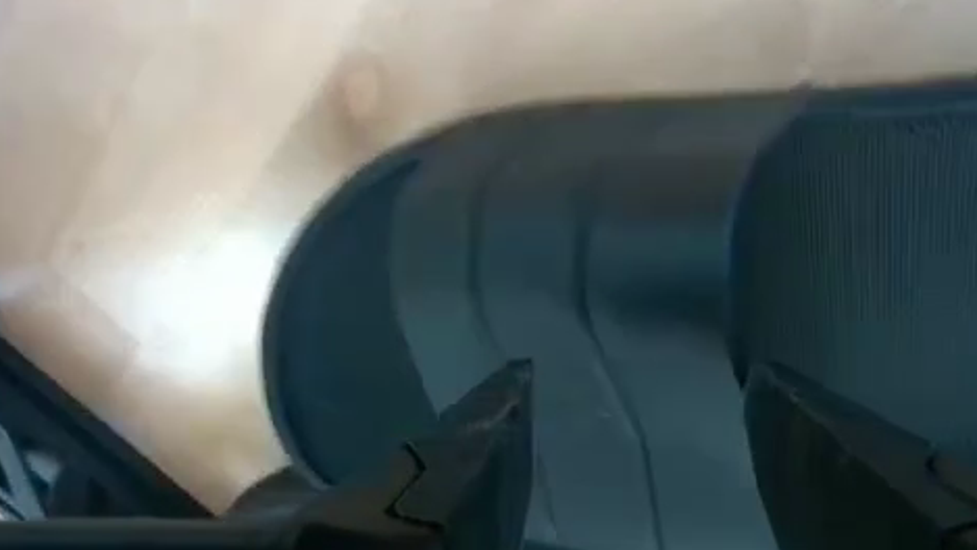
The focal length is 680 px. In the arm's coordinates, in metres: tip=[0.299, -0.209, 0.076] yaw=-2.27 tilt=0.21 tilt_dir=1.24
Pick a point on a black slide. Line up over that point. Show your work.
Black slide: at (598, 284)
Spot straight below the gripper: (634, 339)
Error right in the image ≈ -0.008 m
Error up in the image ≈ 0.009 m
Image right, in the arm's axes = (cos(yaw), sin(yaw)) = (cos(-2.27), sin(-2.27)) = (-0.644, -0.765)
Image up, in the arm's axes = (-sin(yaw), cos(yaw)) = (0.765, -0.644)
Move = error right × image right + error up × image up = -0.008 × (-0.644, -0.765) + 0.009 × (0.765, -0.644) = (0.012, 0.000) m
Target = tip + move = (0.299, -0.209) + (0.012, 0.000) = (0.311, -0.209) m
Distance to move = √(0.012² + 0.000²) = 0.012 m
Lined up to begin with (within 0.02 m)? 0.012 < 0.02, so yes
